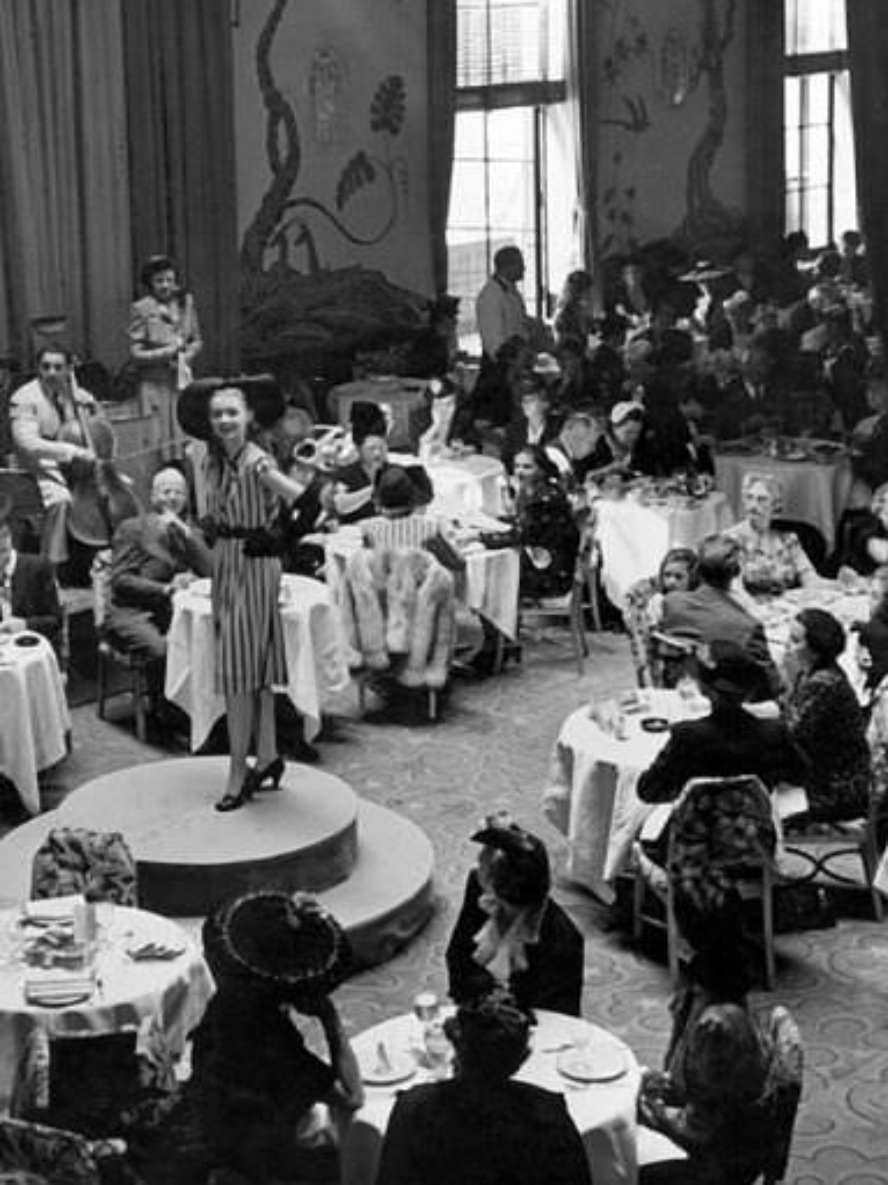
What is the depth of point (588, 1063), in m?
5.94
